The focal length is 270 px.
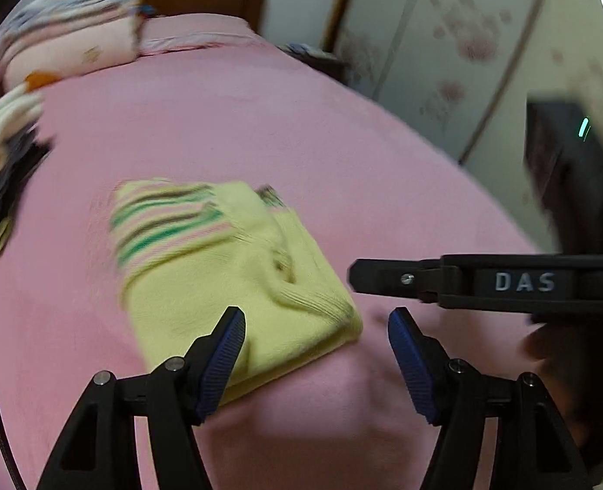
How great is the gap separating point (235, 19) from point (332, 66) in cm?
68.4

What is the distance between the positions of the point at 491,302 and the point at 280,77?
2.886 feet

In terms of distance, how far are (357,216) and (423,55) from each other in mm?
1310

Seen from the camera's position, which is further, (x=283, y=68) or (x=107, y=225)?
(x=283, y=68)

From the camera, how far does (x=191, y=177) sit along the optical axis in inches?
13.41

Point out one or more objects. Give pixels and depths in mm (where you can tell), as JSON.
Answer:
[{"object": "pink bed", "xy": [237, 123], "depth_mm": 470}, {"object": "folded yellow sweater", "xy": [228, 280]}]

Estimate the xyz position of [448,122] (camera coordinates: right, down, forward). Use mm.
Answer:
(713, -599, 1080)

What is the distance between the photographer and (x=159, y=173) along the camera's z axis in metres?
0.33

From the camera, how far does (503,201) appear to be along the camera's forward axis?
3.024 ft

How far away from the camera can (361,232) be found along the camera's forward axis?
33.8 cm

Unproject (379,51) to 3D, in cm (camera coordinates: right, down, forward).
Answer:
(47.0, -119.6, 130.3)

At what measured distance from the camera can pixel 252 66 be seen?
2.638 feet

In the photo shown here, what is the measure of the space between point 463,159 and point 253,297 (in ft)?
4.15

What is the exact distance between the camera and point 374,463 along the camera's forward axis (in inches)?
6.19

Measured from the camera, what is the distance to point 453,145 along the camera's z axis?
1.09 metres

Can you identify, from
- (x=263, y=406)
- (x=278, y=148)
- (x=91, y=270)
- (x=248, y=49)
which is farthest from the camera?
(x=248, y=49)

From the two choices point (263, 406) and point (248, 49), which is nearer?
point (263, 406)

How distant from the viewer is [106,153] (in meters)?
0.34
